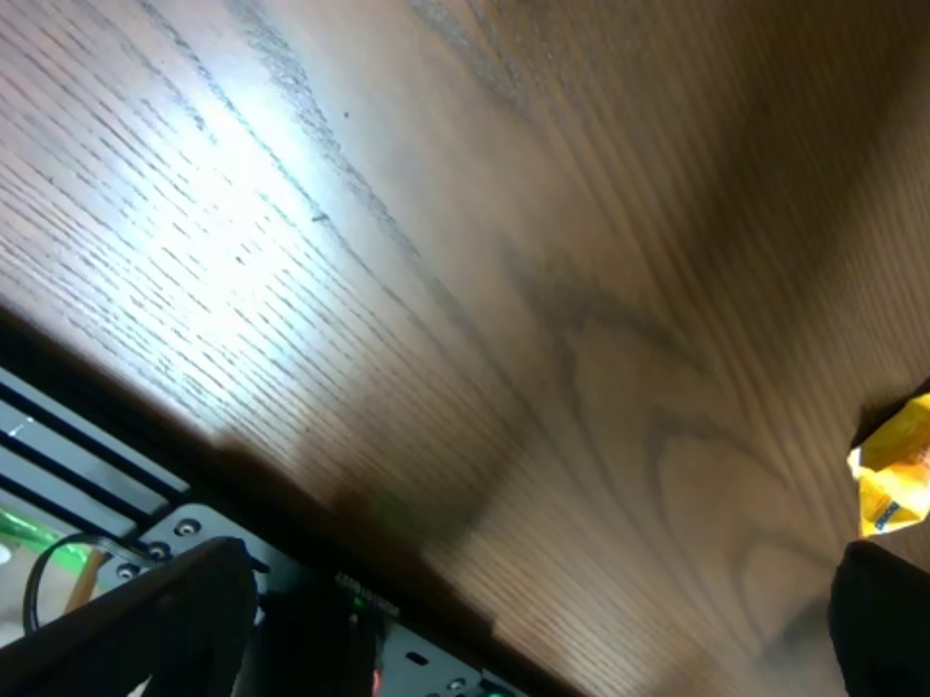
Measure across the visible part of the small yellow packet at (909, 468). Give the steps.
True size ≈ 5.7 cm
Edge pixels: (899, 412), (919, 522)
Size in pixels = √((919 − 899)² + (522 − 412)²) = 112 px
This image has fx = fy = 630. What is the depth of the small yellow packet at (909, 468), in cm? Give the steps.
Distance = focal length × true size / size in pixels = 630 × 5.7 / 112 = 32.1 cm
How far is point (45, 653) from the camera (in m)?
0.061
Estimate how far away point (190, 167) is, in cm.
22.1
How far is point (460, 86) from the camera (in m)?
0.222
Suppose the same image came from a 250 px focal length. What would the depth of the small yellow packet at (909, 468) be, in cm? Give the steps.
Distance = focal length × true size / size in pixels = 250 × 5.7 / 112 = 12.7 cm
